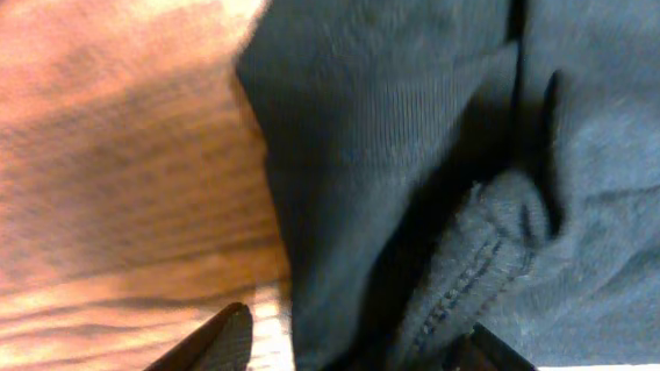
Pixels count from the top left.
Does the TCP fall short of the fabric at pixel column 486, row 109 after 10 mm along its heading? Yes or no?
Yes
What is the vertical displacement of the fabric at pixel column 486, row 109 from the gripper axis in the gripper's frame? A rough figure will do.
49 mm up
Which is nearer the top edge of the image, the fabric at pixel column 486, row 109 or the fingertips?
The fabric at pixel column 486, row 109
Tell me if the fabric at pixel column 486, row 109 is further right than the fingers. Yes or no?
Yes
